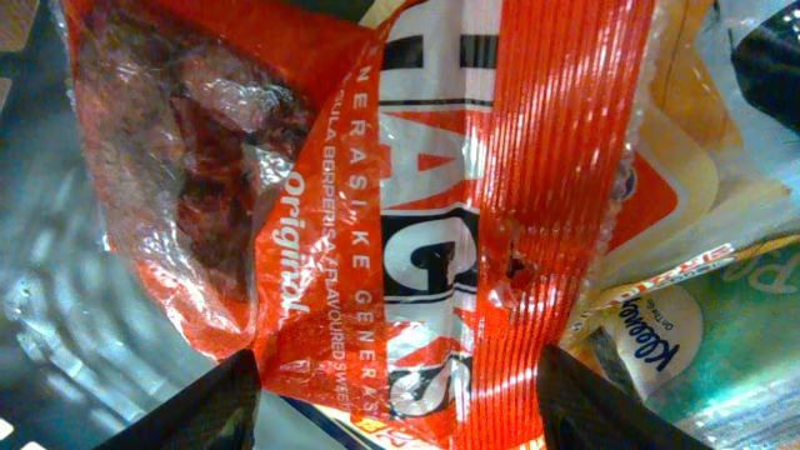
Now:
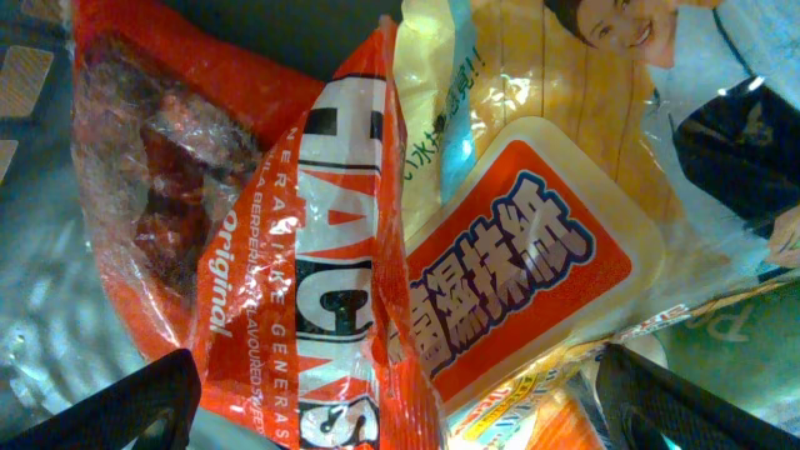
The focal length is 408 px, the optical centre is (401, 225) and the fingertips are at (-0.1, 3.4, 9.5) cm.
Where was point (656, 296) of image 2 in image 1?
[704, 232]
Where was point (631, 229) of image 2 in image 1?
[679, 161]
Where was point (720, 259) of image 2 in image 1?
[779, 190]
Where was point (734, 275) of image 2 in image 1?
[792, 210]
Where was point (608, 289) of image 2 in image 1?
[647, 226]
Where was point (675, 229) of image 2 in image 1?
[730, 156]
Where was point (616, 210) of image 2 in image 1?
[663, 142]
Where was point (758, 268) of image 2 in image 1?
out of view
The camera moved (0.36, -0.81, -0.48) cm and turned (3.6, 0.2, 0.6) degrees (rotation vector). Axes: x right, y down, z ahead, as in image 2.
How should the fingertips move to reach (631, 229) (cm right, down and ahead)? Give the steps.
Same point in image 1: (679, 161)
Lens distortion: small
Corrected for the turn = (679, 161) rotated by (-3.6, -0.2, -0.6) degrees = (674, 184)
Shift in y = 184 - 229 = -45 px
Pixels from centre = 184 - 225 = -41 px
Depth = (focal length * move down - pixels from centre * move ahead) / shift = (408 * (-0.81) - (-41) * (-0.48)) / (-45) = (-330.48 - 19.68) / (-45) = -350.16 / (-45) = 7.8 cm
Right of the camera = (x - centre x) * depth / focal length = (631 - 401) * 7.8 / 408 = 4.4 cm
Down from the camera = (y - centre y) * depth / focal length = (229 - 225) * 7.8 / 408 = 0.1 cm
From the fingertips = (right, down, depth) - fingertips = (4.4, 0.1, 7.8) - (-0.1, 3.4, 9.5) = (4.5, -3.3, -1.7) cm
Would the fingertips close on that exact spot? no
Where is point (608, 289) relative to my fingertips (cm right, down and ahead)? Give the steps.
Same point in image 1: (647, 226)
Lens distortion: small
Corrected for the turn = (647, 226) rotated by (-3.6, -0.2, -0.6) degrees = (646, 249)
Shift in y = 249 - 289 = -40 px
Pixels from centre = 249 - 225 = 24 px
Depth = (focal length * move down - pixels from centre * move ahead) / shift = (408 * (-0.81) - 24 * (-0.48)) / (-40) = (-330.48 - (-11.52)) / (-40) = -318.96 / (-40) = 8.0 cm
Right of the camera = (x - centre x) * depth / focal length = (608 - 401) * 8.0 / 408 = 4.1 cm
Down from the camera = (y - centre y) * depth / focal length = (289 - 225) * 8.0 / 408 = 1.3 cm
From the fingertips = (right, down, depth) - fingertips = (4.1, 1.3, 8.0) - (-0.1, 3.4, 9.5) = (4.2, -2.1, -1.5) cm
Would the fingertips close on that exact spot? no
